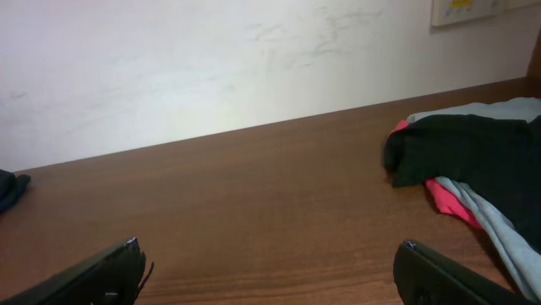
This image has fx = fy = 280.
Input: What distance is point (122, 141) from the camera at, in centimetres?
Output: 64
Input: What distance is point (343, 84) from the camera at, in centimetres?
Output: 58
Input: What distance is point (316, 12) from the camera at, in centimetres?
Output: 51
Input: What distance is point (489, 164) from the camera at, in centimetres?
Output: 32
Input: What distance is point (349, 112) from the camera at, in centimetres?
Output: 59
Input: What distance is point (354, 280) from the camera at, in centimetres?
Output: 26
